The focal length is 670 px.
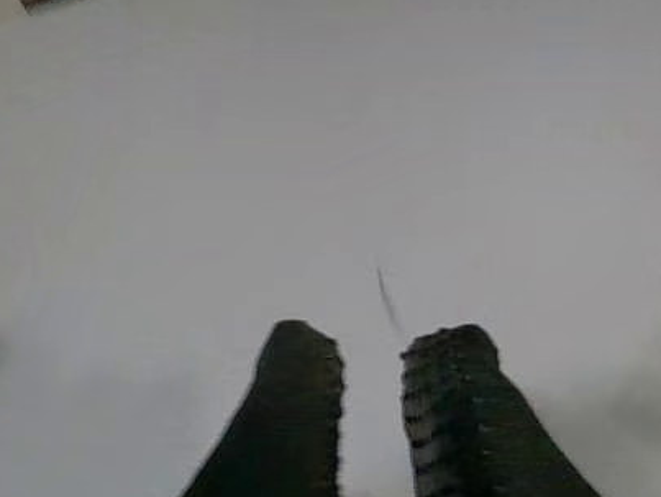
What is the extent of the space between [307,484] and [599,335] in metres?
0.17

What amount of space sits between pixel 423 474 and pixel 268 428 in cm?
2.8

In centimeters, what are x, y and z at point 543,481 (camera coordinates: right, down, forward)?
(2.1, 2.3, 6.5)

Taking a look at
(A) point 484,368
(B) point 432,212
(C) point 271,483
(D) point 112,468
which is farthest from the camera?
(B) point 432,212

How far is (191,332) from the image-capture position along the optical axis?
24.2cm

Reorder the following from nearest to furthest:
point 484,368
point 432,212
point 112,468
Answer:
point 484,368, point 112,468, point 432,212

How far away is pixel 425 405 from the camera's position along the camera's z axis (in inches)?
3.47

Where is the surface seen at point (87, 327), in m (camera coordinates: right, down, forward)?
(-0.094, 0.031, 0.254)

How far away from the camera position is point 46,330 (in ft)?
0.84

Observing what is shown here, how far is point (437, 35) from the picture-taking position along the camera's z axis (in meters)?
0.38

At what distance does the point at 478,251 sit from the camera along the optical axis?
0.807ft

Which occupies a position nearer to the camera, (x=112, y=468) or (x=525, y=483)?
(x=525, y=483)

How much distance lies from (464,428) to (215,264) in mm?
205

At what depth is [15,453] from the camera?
0.21 meters

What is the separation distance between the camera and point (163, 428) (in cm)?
21.0

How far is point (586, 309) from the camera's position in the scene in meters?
0.22

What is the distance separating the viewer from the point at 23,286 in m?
0.28

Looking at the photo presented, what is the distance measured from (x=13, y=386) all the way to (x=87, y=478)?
0.06 meters

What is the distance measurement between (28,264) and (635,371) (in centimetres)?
24.6

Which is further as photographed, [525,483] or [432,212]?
[432,212]

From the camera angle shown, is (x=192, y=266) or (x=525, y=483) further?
(x=192, y=266)

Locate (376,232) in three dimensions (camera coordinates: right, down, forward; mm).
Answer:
(18, -6, 265)
